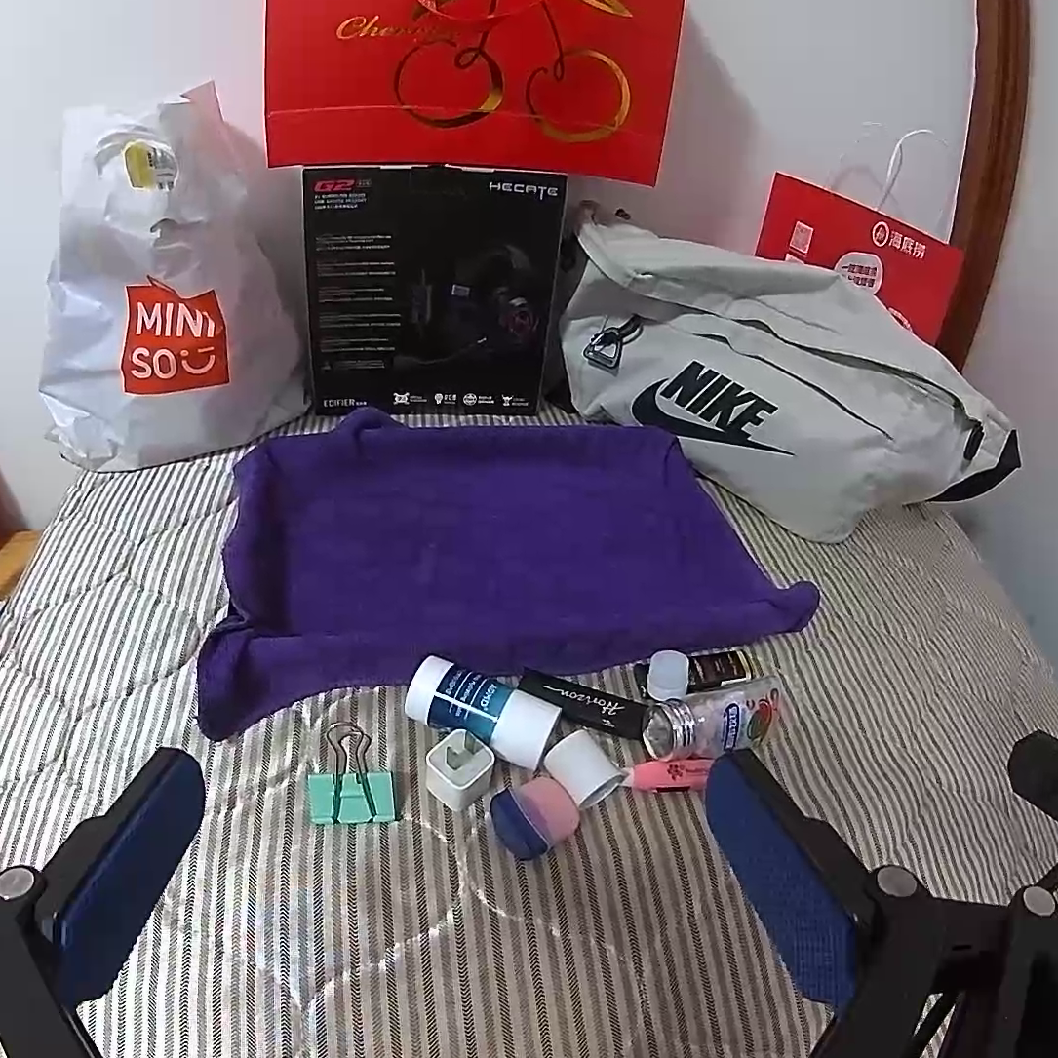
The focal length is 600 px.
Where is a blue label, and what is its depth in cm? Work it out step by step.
Location: (467, 699)
Opposite edges: (436, 691), (499, 717)
Size in the image = √((499 - 436)² + (717 - 691)²) = 68 px
True size ≈ 3.3 cm
Distance = focal length × true size / size in the image = 600 × 3.3 / 68 = 29.1 cm
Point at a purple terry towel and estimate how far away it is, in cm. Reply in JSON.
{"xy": [380, 545], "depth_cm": 40.7}
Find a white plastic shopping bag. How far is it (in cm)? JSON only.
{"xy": [175, 347], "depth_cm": 38.1}
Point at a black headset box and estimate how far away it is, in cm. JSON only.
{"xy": [429, 263], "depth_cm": 43.7}
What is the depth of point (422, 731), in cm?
31.4
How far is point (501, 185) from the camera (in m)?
0.392
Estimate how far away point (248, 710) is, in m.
0.308
